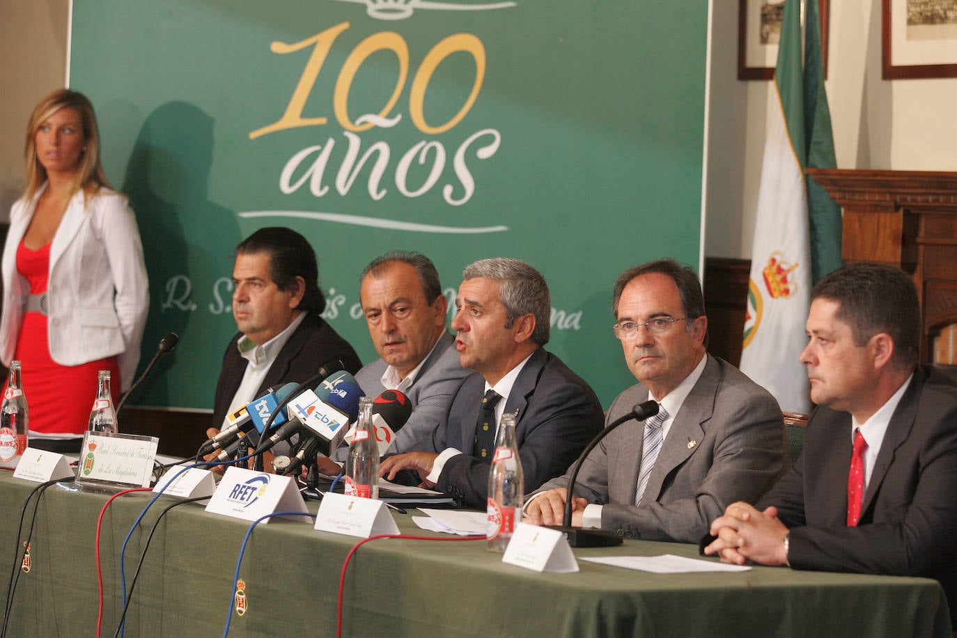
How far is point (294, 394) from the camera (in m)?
5.184
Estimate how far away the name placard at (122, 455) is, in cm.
534.4
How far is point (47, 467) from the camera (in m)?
5.637
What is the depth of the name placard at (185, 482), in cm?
509.8
